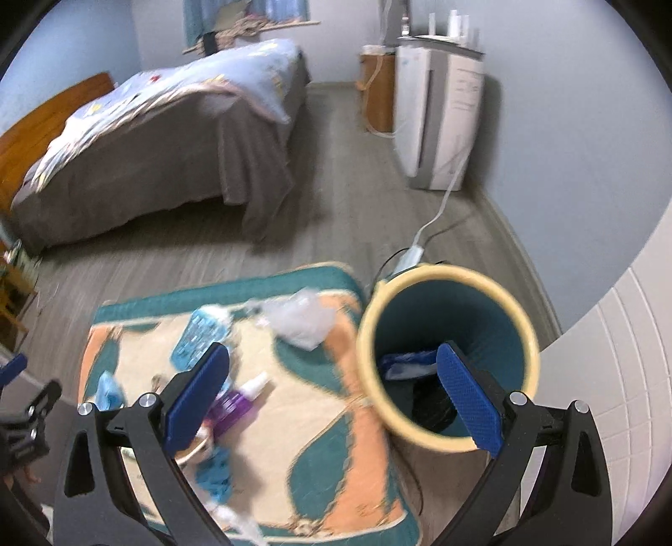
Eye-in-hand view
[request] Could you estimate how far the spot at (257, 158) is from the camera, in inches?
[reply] about 26.7 inches
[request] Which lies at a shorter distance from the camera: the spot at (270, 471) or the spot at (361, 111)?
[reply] the spot at (270, 471)
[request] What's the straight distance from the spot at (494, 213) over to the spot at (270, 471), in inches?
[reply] about 37.4 inches
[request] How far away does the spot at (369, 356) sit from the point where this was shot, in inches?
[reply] about 11.1 inches
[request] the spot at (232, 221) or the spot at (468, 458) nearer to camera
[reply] the spot at (468, 458)
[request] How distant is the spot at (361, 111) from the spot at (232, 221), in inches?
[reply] about 50.6 inches
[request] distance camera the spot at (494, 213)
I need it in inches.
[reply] about 30.2 inches
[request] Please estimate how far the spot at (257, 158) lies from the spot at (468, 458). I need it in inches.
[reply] about 36.6 inches
